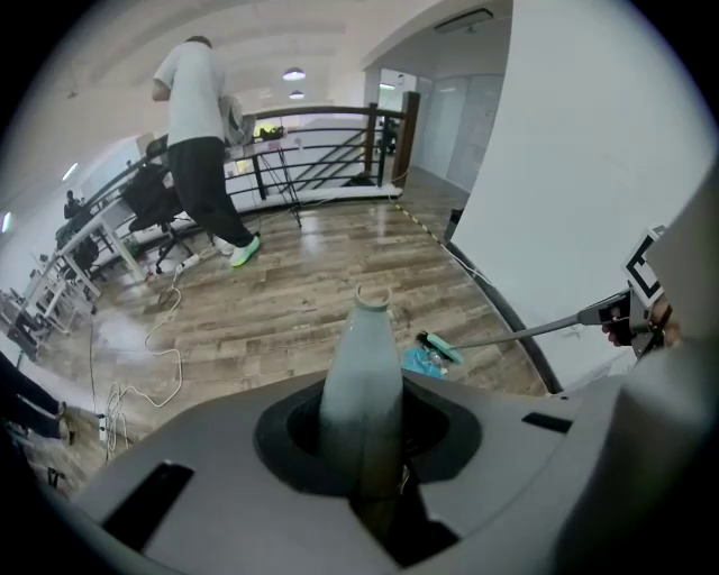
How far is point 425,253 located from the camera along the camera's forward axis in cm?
128.8

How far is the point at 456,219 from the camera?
4.079ft

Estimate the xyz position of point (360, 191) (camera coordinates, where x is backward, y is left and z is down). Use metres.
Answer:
(-1.856, 0.040, -1.134)

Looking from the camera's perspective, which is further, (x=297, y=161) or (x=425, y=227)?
(x=297, y=161)

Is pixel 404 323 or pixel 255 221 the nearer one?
pixel 404 323

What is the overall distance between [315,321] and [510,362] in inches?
43.53

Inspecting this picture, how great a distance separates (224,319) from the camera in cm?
80.3

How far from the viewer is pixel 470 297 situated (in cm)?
102.2

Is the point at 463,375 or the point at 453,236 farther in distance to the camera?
the point at 453,236

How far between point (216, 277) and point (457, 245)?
183.5cm

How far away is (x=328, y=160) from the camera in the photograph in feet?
8.32

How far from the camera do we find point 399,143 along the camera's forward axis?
1.60 meters

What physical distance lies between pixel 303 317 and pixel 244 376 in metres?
0.41

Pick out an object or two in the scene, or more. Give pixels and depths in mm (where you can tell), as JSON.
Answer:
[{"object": "railing", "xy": [333, 151], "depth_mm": 2424}, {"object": "white shirt", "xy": [196, 99]}, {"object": "grey dustpan handle", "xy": [362, 377]}]

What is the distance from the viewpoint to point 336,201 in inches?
71.16

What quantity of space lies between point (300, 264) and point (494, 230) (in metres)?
1.30

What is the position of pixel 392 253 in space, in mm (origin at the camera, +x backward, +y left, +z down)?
(-1256, -221, -254)

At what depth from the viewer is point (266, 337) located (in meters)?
0.77
